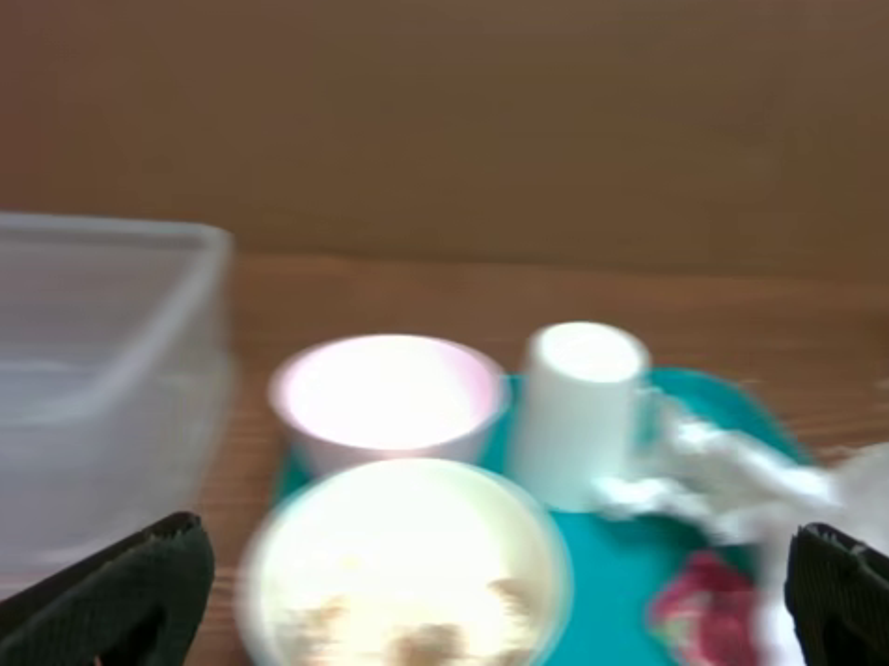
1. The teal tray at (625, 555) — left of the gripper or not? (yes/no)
no
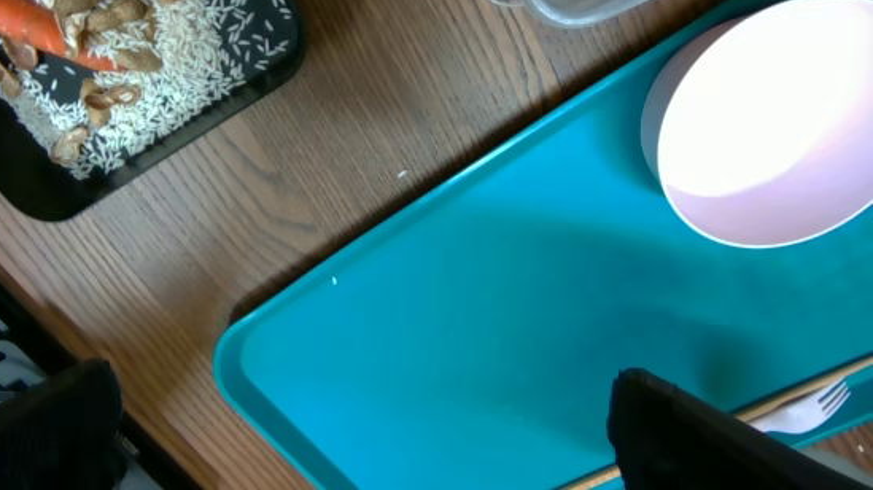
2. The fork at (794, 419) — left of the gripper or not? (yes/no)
no
